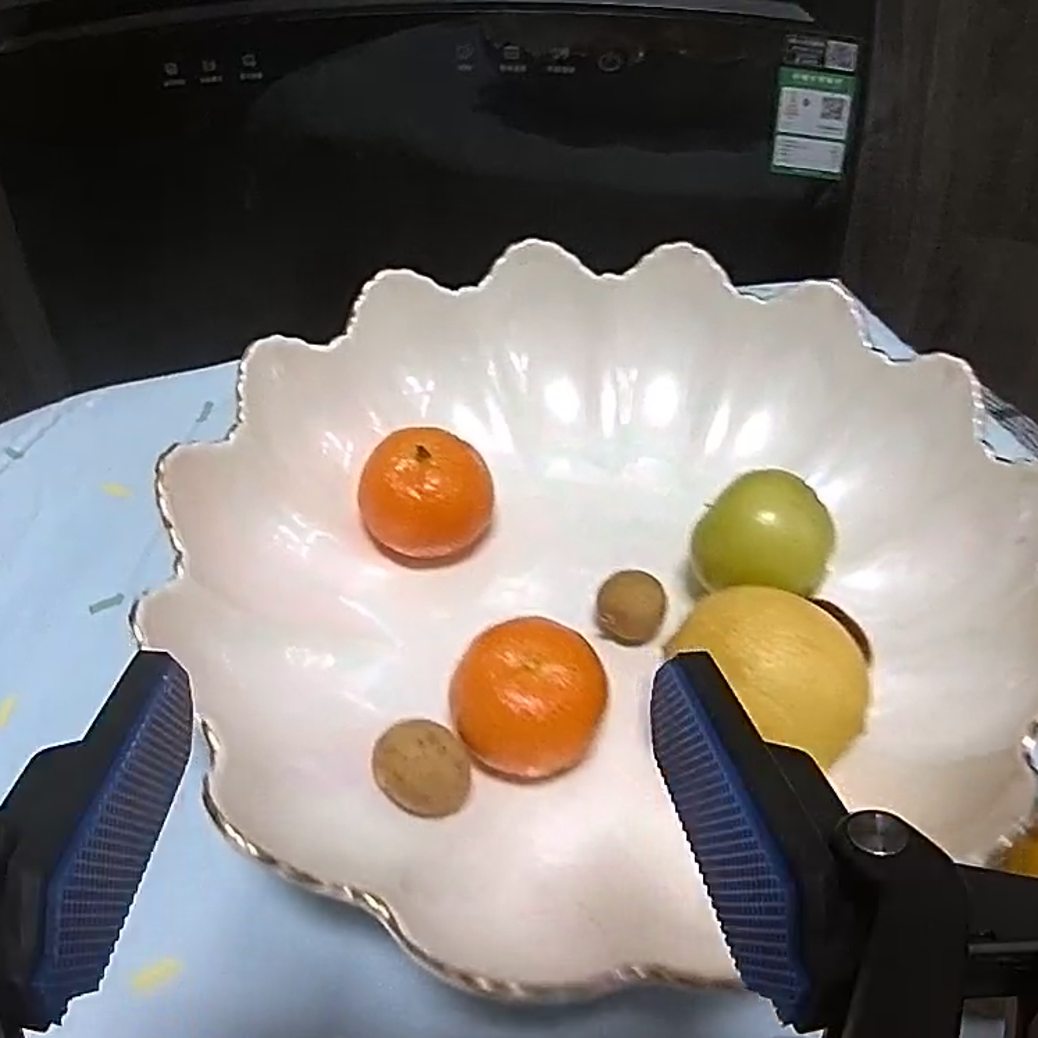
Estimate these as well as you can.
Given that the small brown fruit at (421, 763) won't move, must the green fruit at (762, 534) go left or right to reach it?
left

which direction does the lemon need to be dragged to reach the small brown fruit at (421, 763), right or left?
left

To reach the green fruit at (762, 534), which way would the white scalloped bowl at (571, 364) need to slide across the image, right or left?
right

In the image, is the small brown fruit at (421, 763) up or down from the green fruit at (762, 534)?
down

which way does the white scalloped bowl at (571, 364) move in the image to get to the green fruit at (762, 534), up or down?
down

